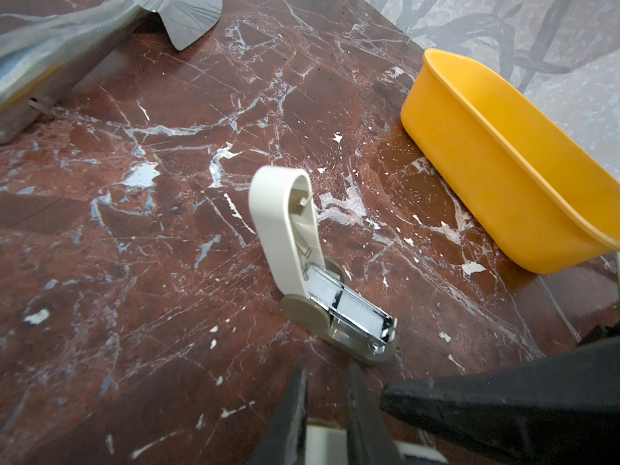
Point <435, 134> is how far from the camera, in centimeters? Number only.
25.3
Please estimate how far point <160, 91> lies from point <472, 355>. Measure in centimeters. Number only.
27.6
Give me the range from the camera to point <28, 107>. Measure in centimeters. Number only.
14.0
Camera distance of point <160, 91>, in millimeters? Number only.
197
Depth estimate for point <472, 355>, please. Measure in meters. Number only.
0.163
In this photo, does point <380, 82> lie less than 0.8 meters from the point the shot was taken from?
yes
